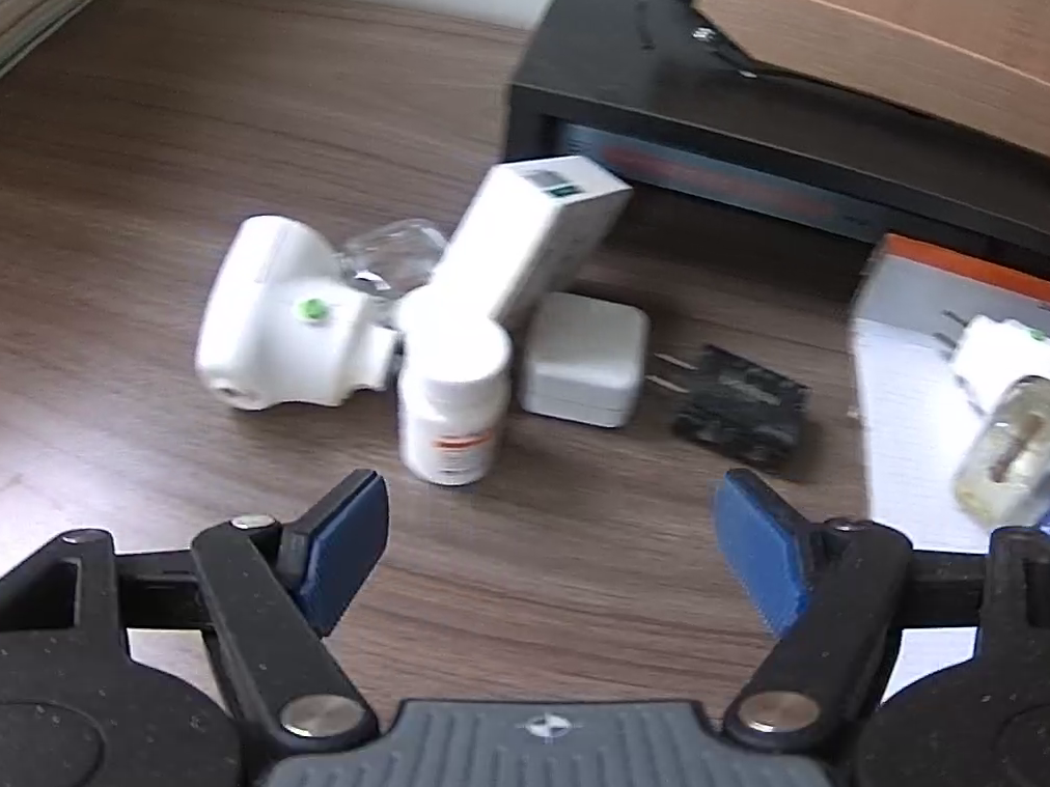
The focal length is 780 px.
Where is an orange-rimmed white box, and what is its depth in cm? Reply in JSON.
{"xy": [922, 421], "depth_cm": 29.9}
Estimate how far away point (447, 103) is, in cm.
41.6
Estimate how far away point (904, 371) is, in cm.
31.8
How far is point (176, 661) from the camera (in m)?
0.20
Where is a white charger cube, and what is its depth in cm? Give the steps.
Location: (583, 350)
Edges: (572, 420), (596, 300)
Apparent size = sqrt((596 - 572)^2 + (420 - 300)^2) = 122 px
True size: about 4.5 cm
Distance = focal length * true size / apparent size = 780 * 4.5 / 122 = 28.8 cm
